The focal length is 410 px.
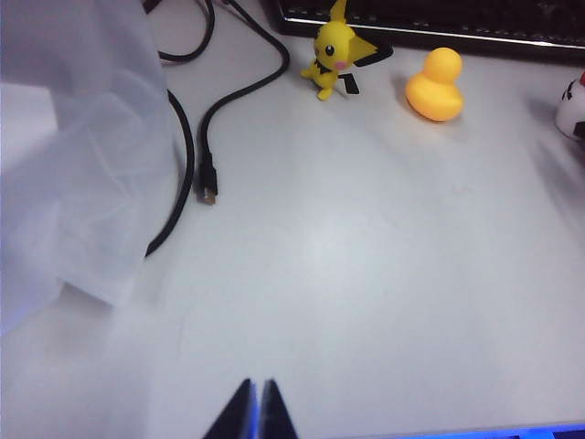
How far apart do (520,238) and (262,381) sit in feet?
0.645

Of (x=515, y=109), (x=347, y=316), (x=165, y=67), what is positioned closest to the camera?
(x=347, y=316)

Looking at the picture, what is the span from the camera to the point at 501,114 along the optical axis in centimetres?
35.9

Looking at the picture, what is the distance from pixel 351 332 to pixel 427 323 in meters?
0.044

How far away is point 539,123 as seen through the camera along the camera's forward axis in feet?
1.208

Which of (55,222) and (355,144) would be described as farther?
(355,144)

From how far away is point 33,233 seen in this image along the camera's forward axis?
17.9cm

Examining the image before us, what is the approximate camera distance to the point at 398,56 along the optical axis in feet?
1.210

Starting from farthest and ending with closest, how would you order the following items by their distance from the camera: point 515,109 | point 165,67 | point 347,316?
point 515,109, point 165,67, point 347,316

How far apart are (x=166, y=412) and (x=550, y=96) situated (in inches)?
16.82

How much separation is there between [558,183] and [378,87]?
15.8 cm

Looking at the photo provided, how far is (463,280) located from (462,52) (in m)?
0.263

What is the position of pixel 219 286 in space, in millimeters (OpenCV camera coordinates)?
(-38, 32, 198)

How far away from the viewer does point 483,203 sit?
0.935ft

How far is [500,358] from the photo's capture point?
8.54 inches

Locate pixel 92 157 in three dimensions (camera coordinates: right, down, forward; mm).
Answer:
(-104, -31, 209)

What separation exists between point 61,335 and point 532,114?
0.393 m

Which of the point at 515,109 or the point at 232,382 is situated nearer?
the point at 232,382

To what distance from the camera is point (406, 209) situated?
0.859ft

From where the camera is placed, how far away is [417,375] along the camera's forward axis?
0.199 meters

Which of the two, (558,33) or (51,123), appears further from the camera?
(558,33)

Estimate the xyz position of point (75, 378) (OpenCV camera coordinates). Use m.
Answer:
(-0.086, 0.061, 0.160)

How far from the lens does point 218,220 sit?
0.718 feet
